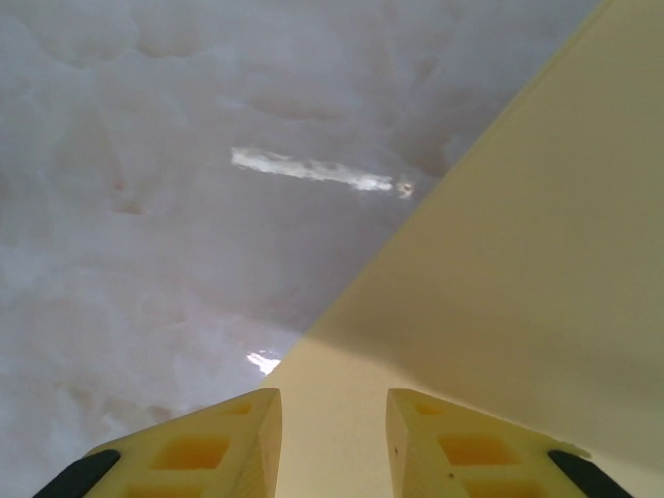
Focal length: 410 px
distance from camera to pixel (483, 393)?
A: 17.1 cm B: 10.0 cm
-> B
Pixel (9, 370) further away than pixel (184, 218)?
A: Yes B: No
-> A
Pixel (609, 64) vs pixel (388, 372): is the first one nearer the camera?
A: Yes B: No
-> A
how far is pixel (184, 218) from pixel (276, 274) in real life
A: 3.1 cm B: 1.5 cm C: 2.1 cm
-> A
